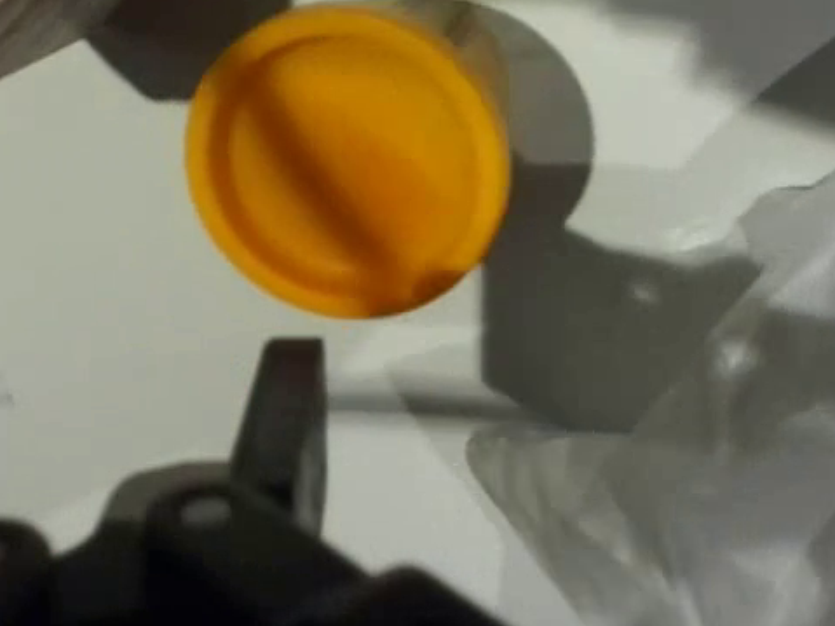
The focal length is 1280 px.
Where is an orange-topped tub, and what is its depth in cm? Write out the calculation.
Pixel: (351, 159)
Edge pixels: (185, 164), (509, 150)
Size in the image = √((509 − 185)² + (164 − 150)²) = 324 px
Real size ≈ 5.1 cm
Distance = focal length × real size ÷ size in the image = 1280 × 5.1 ÷ 324 = 20.1 cm
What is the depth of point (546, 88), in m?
0.244
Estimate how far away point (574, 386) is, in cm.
26.4
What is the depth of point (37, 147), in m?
0.269
